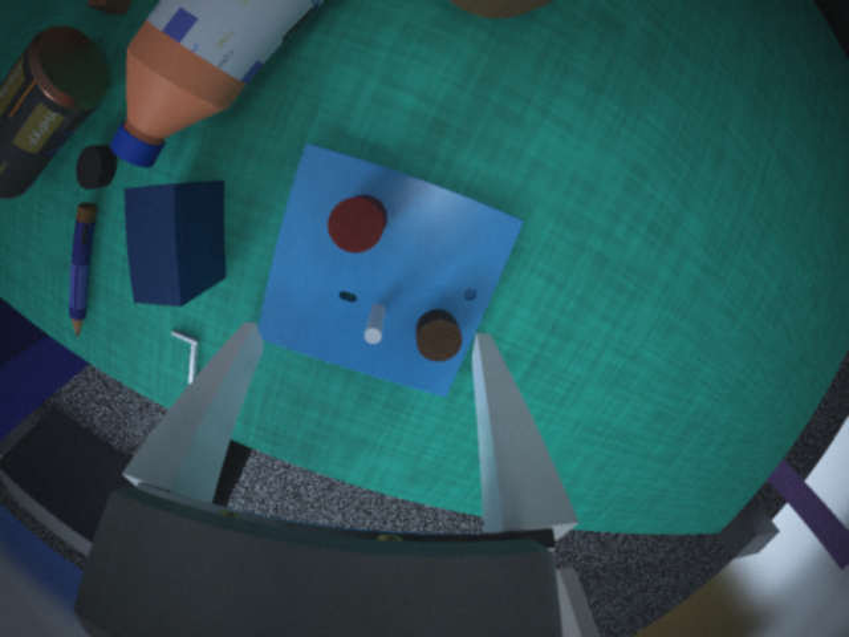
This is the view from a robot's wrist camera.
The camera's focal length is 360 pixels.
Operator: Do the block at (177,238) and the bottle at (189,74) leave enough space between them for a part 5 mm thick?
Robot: yep
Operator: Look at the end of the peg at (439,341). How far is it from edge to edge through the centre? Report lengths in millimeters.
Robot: 25 mm
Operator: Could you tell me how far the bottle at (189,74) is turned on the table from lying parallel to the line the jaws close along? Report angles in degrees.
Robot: 50°
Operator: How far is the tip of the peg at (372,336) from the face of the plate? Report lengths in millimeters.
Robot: 35 mm
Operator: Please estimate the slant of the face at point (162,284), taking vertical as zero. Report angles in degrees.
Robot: 90°
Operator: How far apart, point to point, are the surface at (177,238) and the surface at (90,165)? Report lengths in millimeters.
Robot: 117 mm
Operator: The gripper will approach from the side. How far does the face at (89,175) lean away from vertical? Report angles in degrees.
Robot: 89°
